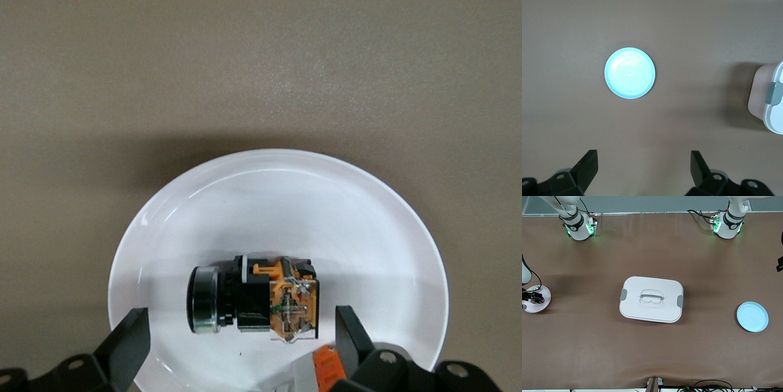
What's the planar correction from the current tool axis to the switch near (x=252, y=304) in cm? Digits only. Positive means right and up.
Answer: [0.6, 0.7]
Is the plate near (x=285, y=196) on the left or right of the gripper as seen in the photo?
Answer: right
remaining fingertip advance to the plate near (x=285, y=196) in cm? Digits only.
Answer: 1.3
